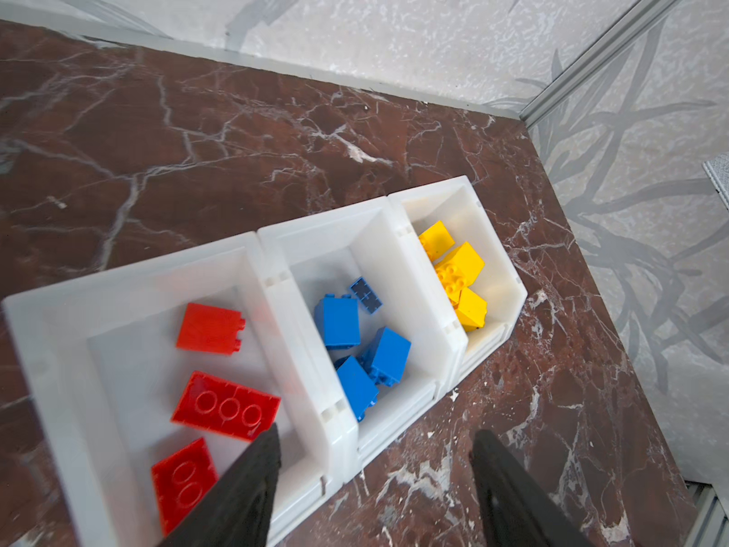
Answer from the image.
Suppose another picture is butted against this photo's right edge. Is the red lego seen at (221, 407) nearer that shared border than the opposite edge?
No
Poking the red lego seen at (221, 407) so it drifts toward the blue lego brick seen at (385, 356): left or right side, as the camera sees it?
Left
